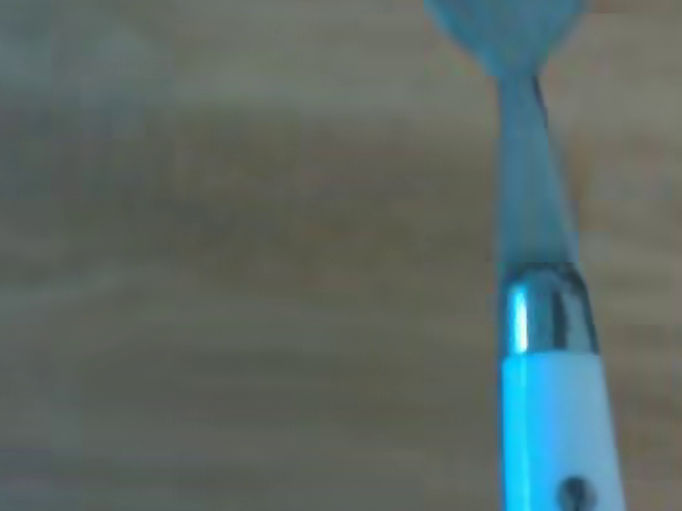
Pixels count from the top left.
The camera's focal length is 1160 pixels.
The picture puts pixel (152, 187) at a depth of 30.0 cm.
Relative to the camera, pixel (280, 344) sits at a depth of 30.9 cm.
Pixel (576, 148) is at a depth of 29.2 cm.
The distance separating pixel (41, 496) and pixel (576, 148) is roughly 17.5 cm.
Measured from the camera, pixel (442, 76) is 28.9 cm away.
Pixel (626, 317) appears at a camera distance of 30.4 cm.
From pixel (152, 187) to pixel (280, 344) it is 5.3 cm.
